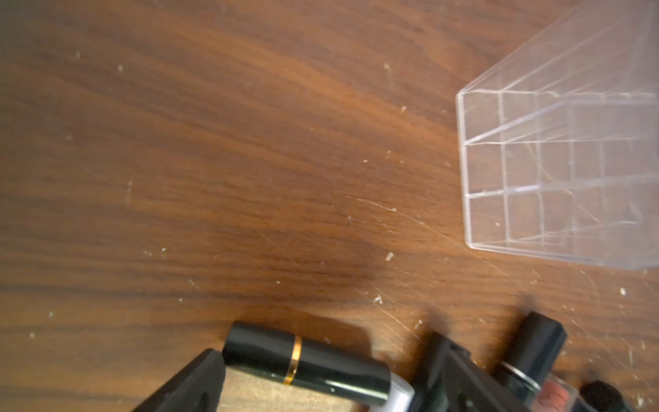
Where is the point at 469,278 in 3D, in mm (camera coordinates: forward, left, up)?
(146, -88, -32)

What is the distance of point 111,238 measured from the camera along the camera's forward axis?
4.03 inches

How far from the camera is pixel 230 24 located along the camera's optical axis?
0.370ft

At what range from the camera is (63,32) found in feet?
0.321

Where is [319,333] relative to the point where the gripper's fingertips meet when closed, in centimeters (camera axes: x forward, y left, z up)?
(2.9, 0.6, -0.4)

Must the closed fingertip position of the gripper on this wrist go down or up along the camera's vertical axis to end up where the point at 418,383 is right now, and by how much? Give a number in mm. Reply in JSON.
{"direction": "down", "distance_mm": 30}

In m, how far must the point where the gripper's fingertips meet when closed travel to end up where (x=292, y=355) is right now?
0.020

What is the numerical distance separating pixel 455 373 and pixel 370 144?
0.343 ft

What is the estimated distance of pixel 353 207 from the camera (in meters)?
0.128

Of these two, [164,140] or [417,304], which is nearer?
[164,140]

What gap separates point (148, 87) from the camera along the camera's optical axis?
10.5cm

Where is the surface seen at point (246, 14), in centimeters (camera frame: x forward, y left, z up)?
(11.4, 4.1, 9.7)

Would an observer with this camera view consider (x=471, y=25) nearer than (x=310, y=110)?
No

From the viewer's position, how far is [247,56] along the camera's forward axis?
11.5 cm

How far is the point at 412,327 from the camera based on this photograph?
13.7 centimetres

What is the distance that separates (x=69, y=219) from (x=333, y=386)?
13.5cm

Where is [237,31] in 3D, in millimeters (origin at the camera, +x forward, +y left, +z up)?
(114, 45, 88)

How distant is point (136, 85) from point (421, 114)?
14.5 cm

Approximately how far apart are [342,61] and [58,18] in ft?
0.404

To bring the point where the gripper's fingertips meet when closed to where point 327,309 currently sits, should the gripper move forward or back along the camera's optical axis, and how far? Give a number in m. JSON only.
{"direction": "forward", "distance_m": 0.030}

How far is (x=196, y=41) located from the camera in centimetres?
10.9

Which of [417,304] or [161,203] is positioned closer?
[161,203]

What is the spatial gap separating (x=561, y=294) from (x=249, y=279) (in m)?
0.212

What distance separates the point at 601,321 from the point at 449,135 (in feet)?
0.596

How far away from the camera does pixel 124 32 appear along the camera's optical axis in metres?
0.103
